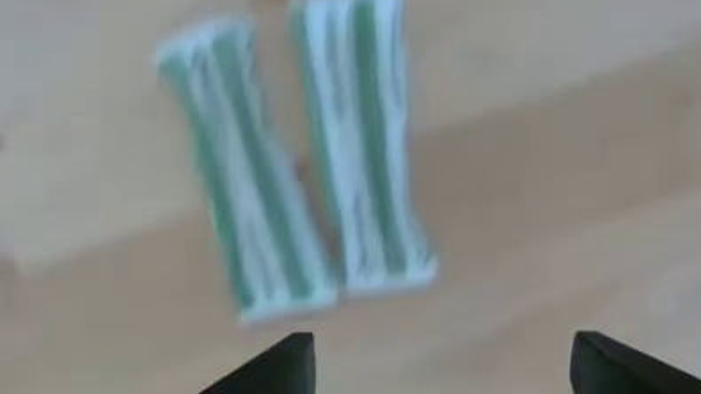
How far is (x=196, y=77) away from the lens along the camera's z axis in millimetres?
163

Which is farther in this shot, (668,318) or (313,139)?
(668,318)

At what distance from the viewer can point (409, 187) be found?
0.18 metres

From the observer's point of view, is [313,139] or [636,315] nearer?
[313,139]

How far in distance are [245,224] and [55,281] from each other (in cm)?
6.2

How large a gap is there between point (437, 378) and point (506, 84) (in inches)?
4.12

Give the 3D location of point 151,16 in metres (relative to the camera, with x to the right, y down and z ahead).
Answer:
(-0.052, -0.047, 0.158)

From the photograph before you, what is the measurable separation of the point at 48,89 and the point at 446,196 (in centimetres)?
11.6

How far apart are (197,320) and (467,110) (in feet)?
0.35

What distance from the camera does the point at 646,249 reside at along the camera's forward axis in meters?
0.19

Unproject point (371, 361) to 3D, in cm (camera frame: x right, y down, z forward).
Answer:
(0.8, 5.8, 19.7)

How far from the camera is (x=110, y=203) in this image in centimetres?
17.4

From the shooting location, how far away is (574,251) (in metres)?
0.19

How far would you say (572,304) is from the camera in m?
0.19

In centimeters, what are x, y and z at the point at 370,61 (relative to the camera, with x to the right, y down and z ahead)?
(0.6, -3.7, 16.2)

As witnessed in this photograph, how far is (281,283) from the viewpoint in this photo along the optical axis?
0.18m

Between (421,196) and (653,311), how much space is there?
9.8cm

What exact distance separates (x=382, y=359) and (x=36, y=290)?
0.11m

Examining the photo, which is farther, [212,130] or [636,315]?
[636,315]

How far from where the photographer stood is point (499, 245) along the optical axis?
185 mm

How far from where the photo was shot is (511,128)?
0.565 feet
